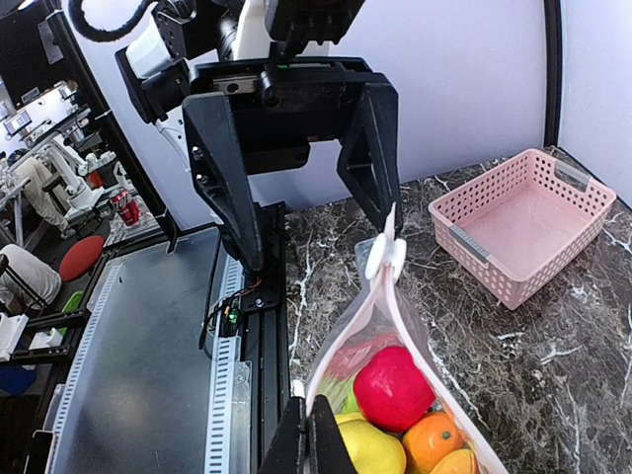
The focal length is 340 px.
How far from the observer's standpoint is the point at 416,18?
543mm

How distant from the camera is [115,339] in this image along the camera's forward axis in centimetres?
61.0

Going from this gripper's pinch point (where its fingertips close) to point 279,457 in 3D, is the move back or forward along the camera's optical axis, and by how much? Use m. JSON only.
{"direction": "back", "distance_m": 0.031}

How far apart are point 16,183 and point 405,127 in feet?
11.328

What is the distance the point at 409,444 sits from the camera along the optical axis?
228 mm

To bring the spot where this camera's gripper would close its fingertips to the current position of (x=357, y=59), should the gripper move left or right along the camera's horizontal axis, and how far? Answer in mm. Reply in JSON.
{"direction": "right", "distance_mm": 29}

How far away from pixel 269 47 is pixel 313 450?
0.620 ft

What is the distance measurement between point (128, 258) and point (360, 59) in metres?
0.842

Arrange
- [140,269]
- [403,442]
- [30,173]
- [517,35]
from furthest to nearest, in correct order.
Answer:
[30,173] → [140,269] → [517,35] → [403,442]

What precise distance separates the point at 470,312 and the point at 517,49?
1.953 ft

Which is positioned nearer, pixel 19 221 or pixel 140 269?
pixel 140 269

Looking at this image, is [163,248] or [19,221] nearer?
[163,248]

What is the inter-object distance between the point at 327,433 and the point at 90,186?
145.7cm

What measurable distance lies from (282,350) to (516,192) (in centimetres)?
53.5

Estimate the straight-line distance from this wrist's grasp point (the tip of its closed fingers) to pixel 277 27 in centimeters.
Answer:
14.3

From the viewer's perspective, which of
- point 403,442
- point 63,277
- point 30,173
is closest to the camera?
point 403,442

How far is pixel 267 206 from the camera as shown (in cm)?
79.7

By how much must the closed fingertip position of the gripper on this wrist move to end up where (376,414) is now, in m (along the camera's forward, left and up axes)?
(0.149, -0.056, -0.089)

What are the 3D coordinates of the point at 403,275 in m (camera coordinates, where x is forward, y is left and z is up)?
(0.540, -0.159, -0.061)

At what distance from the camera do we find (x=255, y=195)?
0.779 metres

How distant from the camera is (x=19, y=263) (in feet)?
5.880

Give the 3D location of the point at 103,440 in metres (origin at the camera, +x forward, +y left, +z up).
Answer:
(0.430, 0.345, -0.344)

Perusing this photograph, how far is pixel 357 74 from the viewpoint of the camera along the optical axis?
164mm

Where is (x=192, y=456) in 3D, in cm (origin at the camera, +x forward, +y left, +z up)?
(39.1, 16.2, -30.9)

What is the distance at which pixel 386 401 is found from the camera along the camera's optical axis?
0.779 ft

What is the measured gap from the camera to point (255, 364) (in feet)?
1.595

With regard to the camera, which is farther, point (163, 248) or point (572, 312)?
point (163, 248)
